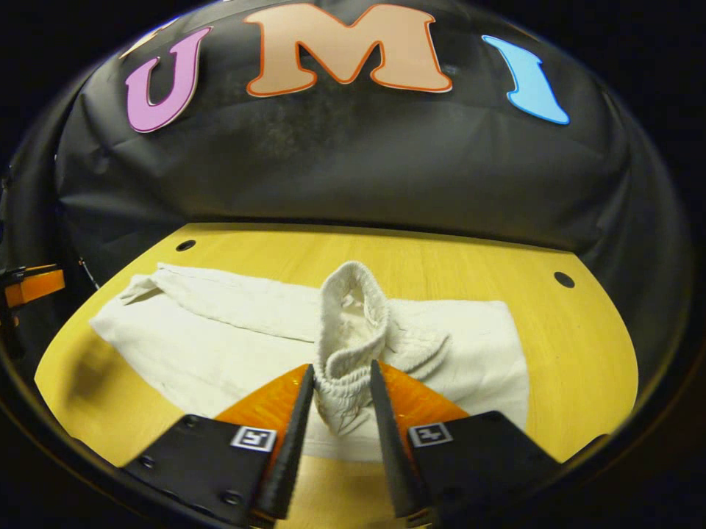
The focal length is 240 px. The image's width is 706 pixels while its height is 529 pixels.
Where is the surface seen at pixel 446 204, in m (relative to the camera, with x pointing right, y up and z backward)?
(0.205, 0.149, -0.473)

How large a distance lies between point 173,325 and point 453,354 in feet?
1.177

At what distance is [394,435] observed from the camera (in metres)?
0.061

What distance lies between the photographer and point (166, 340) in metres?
0.229

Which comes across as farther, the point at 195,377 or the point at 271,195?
the point at 271,195

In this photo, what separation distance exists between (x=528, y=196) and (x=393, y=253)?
0.363 meters

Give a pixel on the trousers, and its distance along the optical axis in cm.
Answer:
[220, 330], 25.9 cm

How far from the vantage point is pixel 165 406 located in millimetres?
149

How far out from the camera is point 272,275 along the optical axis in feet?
1.314

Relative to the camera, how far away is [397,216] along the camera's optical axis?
1.676 feet

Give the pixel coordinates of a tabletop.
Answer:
(185, 245)

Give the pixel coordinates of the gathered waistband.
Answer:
[348,323]

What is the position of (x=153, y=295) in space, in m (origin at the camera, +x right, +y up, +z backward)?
(-0.332, -0.057, -0.285)

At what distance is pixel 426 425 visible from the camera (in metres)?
0.062

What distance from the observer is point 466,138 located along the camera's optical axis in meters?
0.368

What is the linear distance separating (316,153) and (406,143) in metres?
0.184

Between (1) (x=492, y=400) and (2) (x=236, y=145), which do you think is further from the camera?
(2) (x=236, y=145)

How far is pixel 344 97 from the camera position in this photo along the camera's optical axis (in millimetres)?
355

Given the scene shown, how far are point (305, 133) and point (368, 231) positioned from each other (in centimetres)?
28.9

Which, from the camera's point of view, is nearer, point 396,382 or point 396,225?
point 396,382
